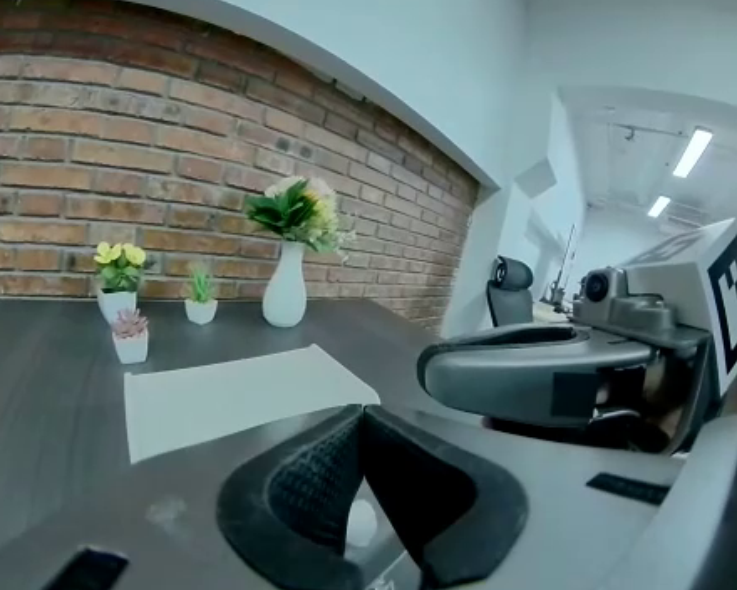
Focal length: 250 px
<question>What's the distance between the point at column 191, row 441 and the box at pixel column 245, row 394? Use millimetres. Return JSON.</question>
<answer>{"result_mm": 76}</answer>
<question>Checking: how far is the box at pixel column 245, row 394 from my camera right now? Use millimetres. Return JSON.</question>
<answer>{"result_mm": 234}</answer>
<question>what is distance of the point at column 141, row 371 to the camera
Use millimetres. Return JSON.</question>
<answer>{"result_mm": 290}</answer>
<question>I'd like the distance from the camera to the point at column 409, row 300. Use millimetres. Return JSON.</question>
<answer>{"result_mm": 1205}</answer>
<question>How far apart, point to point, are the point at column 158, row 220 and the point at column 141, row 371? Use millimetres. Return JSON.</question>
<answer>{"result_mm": 353}</answer>
